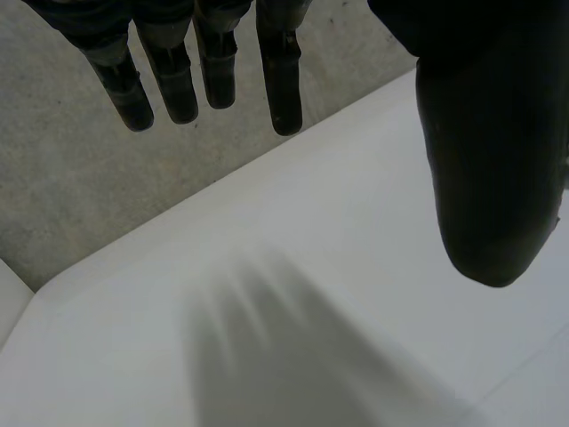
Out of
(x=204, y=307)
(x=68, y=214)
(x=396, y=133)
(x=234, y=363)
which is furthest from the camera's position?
(x=68, y=214)

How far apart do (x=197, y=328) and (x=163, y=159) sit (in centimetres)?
38.9

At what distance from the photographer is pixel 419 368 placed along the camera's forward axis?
171 mm

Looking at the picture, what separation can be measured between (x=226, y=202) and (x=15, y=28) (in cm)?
36.5

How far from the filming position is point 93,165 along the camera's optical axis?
54.5 centimetres

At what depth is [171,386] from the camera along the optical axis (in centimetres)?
22.6

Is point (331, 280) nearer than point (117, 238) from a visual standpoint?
Yes

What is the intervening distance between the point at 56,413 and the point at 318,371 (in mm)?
203

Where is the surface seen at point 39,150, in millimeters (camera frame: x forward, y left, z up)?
(513, 365, 98)

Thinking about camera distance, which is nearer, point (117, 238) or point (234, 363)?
point (234, 363)

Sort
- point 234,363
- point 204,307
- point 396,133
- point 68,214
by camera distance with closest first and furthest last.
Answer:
point 234,363, point 204,307, point 396,133, point 68,214

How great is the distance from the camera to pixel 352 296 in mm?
229

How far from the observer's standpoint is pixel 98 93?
1.714ft

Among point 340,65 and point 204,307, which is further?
point 340,65

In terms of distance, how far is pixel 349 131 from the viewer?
0.542 metres

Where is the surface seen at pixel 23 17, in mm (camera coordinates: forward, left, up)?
(467, 352, 268)

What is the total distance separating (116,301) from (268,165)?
30.5 cm

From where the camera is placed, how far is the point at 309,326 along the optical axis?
0.221 m

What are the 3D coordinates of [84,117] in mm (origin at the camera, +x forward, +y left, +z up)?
(524, 304, 149)

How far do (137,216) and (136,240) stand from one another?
0.077m

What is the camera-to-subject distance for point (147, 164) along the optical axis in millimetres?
574

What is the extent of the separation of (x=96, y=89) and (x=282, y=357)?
50.2 cm

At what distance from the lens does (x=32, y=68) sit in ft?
1.591
